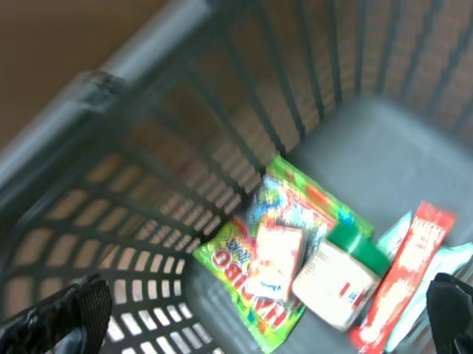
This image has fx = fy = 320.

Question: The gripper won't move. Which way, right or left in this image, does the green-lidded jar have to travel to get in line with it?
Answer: Left

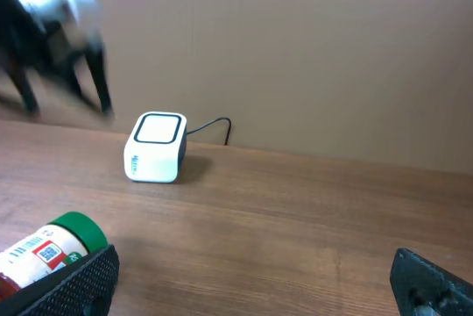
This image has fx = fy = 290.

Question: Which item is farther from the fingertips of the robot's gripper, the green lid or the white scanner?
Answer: The white scanner

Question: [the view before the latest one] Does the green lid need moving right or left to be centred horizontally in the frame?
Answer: Left

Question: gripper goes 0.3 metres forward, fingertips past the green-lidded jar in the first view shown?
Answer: Yes

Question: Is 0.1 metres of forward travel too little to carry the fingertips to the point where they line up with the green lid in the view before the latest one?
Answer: Yes

